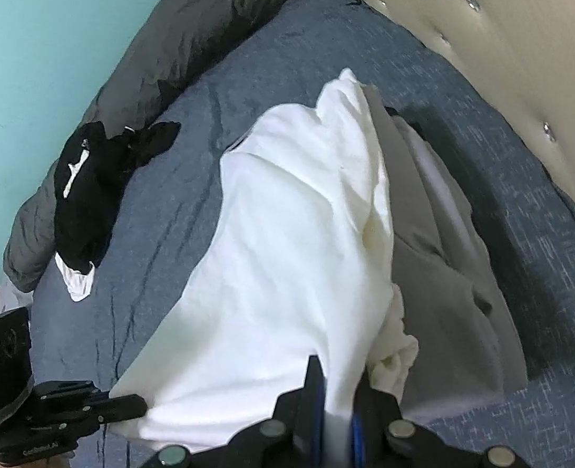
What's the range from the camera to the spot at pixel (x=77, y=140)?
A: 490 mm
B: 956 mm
B: 956 mm
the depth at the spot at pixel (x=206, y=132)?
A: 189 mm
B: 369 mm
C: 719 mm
C: 719 mm
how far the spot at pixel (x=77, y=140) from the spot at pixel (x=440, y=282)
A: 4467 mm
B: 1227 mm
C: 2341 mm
B: 1227 mm
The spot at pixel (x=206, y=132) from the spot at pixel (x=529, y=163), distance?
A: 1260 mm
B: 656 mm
B: 656 mm
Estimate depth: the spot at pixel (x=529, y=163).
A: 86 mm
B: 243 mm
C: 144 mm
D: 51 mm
B: 243 mm
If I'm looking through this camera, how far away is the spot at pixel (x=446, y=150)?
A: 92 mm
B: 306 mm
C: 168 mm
B: 306 mm
